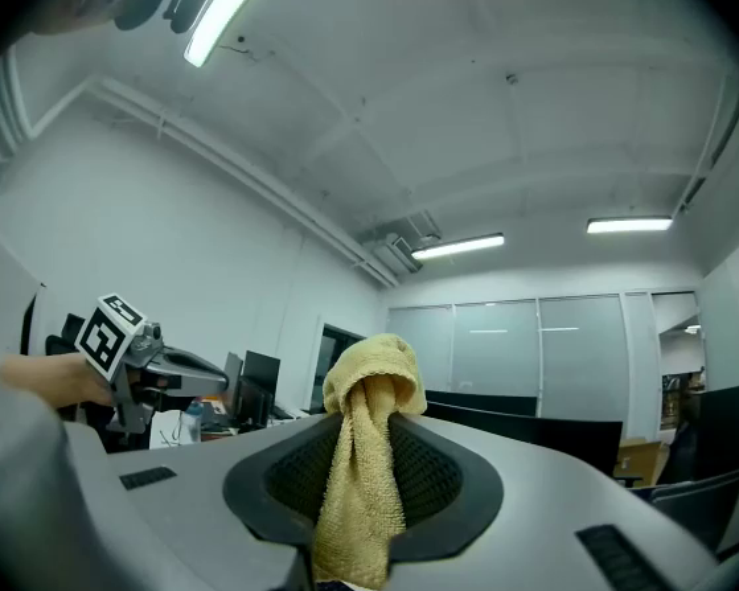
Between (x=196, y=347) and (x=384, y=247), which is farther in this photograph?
(x=384, y=247)

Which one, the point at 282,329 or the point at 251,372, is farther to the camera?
the point at 282,329

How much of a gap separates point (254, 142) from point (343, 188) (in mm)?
1280

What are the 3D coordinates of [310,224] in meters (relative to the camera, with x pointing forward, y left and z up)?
(2.311, 0.716, 0.868)

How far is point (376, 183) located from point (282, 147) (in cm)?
124.2

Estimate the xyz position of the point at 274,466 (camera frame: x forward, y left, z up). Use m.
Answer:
(0.056, 0.037, -0.064)

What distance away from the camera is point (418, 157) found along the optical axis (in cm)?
213.4

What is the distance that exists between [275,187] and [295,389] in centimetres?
231.8

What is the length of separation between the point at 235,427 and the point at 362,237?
3.22 meters

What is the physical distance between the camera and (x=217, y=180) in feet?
5.76

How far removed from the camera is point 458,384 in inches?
95.57

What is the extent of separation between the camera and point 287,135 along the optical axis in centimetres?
182.4

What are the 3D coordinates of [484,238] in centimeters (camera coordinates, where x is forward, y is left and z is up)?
(211.5, -133.9, 68.5)

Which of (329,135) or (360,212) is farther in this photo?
(360,212)

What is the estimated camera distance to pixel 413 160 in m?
2.18

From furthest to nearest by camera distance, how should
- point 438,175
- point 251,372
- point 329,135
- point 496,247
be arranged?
point 496,247
point 438,175
point 329,135
point 251,372

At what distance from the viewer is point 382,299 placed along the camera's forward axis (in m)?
3.73

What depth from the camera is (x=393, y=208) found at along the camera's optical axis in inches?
111.05

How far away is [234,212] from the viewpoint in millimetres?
1913

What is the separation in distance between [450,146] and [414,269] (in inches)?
77.73

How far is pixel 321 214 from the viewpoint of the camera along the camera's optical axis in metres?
2.31

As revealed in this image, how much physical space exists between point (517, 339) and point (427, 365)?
1.32 metres

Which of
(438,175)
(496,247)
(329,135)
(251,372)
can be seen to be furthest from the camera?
(496,247)
